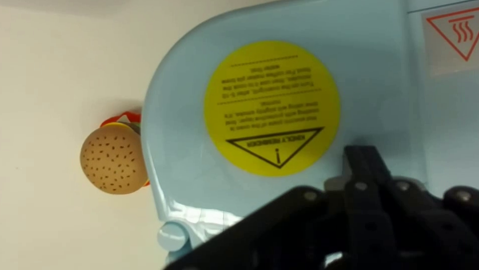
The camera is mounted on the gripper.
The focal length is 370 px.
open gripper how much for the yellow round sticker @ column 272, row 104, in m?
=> 0.064 m
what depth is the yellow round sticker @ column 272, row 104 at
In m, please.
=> 0.173 m
